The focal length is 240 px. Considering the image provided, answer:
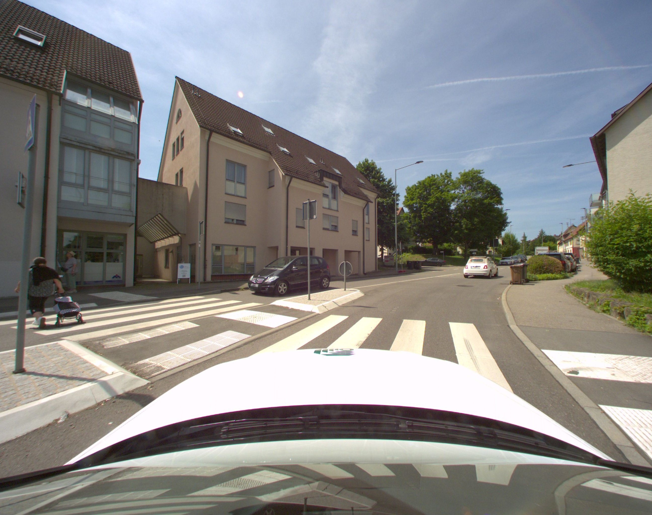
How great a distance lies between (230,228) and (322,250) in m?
6.84

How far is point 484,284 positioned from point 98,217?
18.1 metres

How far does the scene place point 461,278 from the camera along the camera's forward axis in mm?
16413

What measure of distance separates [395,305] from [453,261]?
43.8 meters

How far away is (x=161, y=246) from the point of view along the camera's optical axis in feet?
66.9

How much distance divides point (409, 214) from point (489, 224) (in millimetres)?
13727

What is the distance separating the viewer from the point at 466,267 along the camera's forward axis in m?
16.6

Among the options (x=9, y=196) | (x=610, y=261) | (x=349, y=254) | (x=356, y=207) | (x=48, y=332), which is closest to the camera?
(x=48, y=332)

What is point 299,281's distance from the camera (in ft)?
33.5

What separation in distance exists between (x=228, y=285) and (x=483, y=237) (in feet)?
156

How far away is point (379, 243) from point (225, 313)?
1109 inches

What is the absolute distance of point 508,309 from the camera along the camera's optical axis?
6404 millimetres

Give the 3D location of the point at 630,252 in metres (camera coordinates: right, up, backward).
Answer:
(7.96, 0.09, -6.47)

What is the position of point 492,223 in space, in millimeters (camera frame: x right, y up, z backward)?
(28849, 5661, -43533)

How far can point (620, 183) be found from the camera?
38.4ft

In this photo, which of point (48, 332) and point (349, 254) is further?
point (349, 254)

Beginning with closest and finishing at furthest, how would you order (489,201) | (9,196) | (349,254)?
(9,196) < (349,254) < (489,201)

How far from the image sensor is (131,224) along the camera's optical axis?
1150 centimetres

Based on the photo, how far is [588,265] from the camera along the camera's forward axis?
7944mm

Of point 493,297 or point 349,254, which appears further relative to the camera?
point 349,254

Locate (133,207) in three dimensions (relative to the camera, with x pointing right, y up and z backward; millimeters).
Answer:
(-8890, 2162, -10981)

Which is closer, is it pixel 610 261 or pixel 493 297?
pixel 610 261

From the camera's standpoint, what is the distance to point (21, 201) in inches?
341
